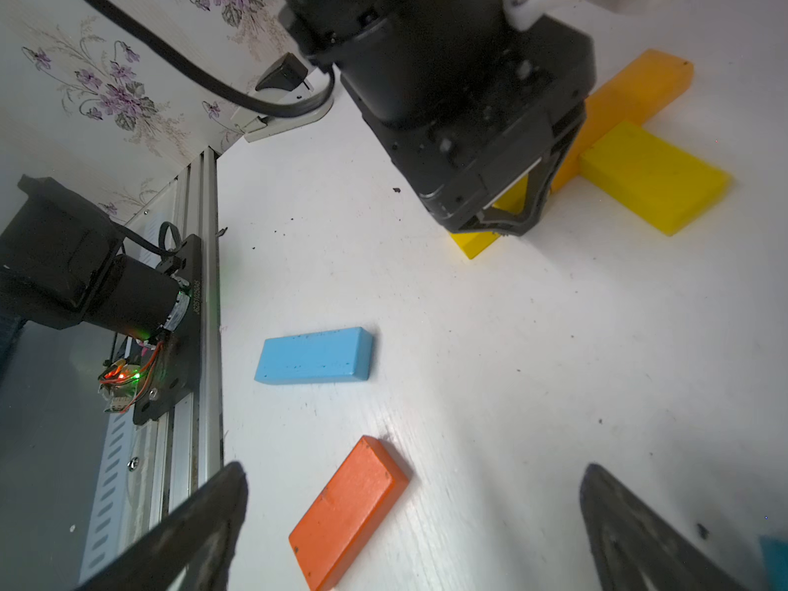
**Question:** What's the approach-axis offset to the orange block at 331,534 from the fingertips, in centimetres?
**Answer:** 3.2

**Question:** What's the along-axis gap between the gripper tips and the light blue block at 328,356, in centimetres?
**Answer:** 10.7

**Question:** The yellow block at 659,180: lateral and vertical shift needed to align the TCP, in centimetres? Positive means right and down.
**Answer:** 12.0, -6.1

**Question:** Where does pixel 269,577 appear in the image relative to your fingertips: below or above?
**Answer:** below

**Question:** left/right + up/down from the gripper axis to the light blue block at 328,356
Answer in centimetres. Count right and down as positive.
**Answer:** -4.9, 3.9

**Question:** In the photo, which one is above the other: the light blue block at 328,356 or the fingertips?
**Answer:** the light blue block at 328,356

